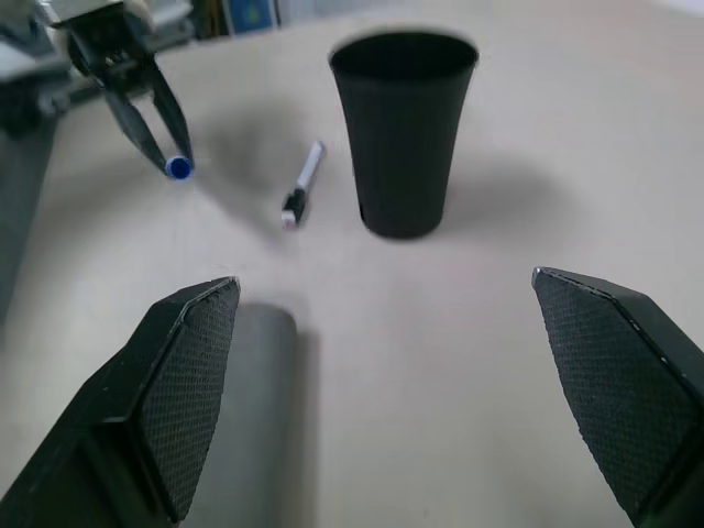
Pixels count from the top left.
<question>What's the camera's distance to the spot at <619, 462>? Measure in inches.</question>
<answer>2.8 inches</answer>
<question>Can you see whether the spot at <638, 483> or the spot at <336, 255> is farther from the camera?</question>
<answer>the spot at <336, 255></answer>
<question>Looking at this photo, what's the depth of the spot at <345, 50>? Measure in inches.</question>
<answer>10.2 inches</answer>
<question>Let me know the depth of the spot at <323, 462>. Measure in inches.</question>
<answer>7.8 inches</answer>
